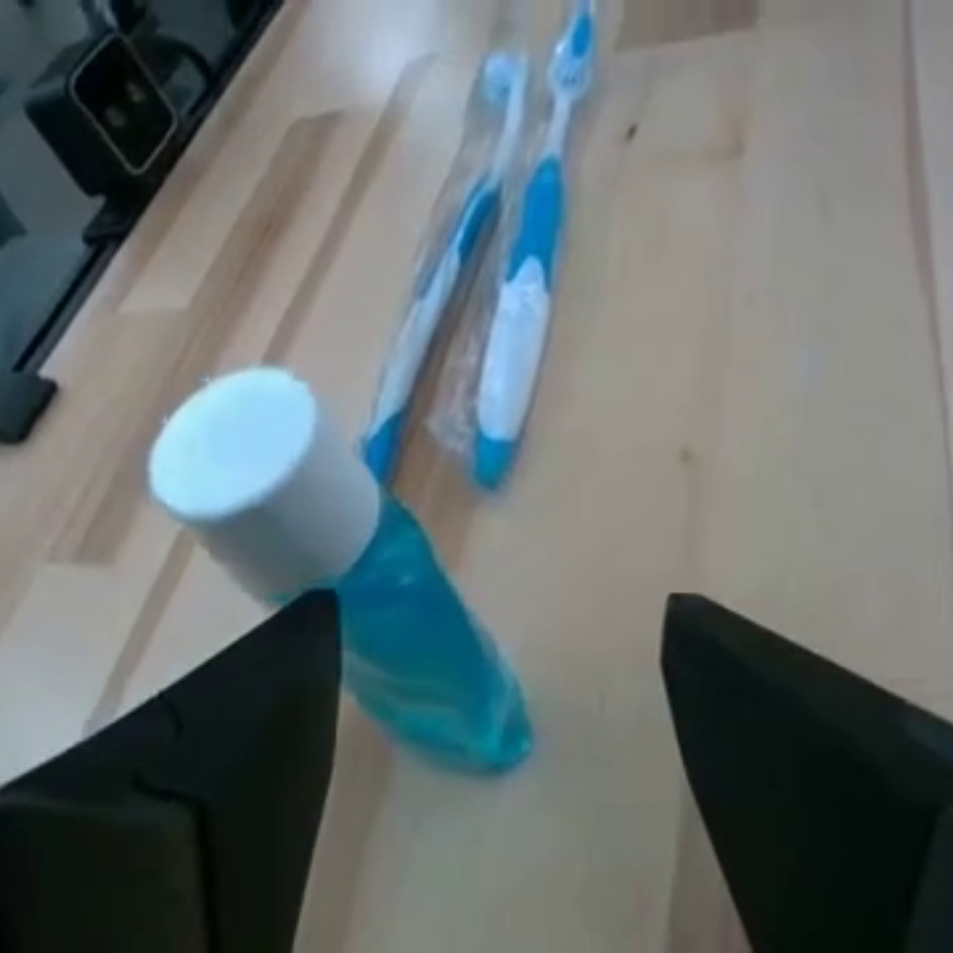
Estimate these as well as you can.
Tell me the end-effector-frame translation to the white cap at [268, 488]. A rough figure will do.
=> Should be 3 cm to the left, 2 cm up and 1 cm back.
